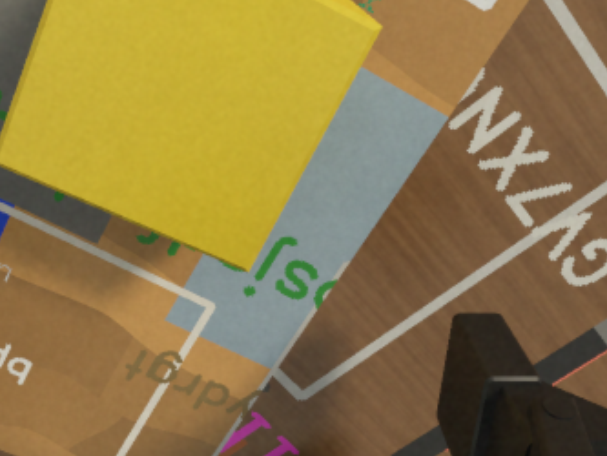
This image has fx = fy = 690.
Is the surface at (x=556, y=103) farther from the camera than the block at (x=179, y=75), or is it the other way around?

surface at (x=556, y=103)

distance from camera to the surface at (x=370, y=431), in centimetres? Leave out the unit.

18.1

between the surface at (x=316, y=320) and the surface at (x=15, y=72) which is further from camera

surface at (x=316, y=320)

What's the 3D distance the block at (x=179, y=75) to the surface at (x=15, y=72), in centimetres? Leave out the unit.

5.8

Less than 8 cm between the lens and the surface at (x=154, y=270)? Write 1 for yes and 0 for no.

0

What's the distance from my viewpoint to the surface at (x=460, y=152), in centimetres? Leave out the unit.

15.1

